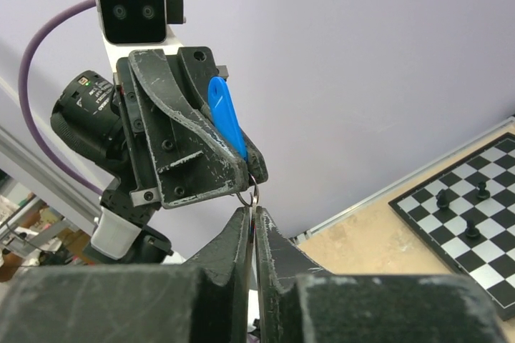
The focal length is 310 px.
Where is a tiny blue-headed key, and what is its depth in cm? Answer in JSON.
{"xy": [219, 96], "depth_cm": 14.7}
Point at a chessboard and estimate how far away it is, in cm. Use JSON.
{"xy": [507, 262], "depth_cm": 52.9}
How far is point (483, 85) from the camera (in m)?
0.743
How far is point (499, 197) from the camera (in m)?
0.613
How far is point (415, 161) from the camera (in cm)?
82.8
